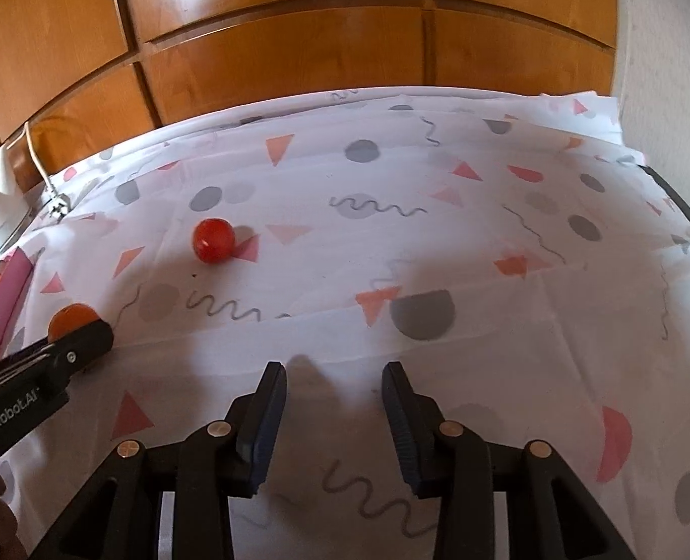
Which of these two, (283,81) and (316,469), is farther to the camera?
(283,81)

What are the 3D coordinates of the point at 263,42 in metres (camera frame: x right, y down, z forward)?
(-0.096, -0.296, 0.293)

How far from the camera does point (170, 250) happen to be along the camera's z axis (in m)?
0.198

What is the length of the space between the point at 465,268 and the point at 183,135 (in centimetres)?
37.8

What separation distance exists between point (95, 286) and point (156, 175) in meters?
0.123

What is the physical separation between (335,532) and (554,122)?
1.565ft

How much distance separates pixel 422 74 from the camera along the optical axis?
34.0 cm

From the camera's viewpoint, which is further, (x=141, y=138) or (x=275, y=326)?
(x=141, y=138)

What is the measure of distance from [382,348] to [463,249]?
8.3 centimetres

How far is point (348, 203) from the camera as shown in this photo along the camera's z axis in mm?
216

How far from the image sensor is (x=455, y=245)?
0.178m

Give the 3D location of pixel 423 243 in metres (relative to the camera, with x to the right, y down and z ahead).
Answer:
(0.047, -0.022, 0.181)

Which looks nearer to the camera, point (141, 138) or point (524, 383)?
point (524, 383)

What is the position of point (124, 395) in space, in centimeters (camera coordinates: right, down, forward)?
(-11.1, 5.8, 12.1)

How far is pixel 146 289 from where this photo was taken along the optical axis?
0.173 meters

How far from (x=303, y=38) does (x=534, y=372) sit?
40.6 centimetres

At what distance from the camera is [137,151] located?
1.082 ft

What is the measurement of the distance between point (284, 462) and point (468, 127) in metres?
0.289

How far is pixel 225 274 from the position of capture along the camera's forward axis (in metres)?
0.178

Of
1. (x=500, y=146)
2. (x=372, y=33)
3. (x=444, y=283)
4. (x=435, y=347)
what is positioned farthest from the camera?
(x=372, y=33)

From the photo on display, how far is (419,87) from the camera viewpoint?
340mm

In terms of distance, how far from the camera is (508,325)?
0.446 ft

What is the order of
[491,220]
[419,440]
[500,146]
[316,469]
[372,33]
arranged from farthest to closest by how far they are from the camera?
[372,33] → [500,146] → [491,220] → [316,469] → [419,440]
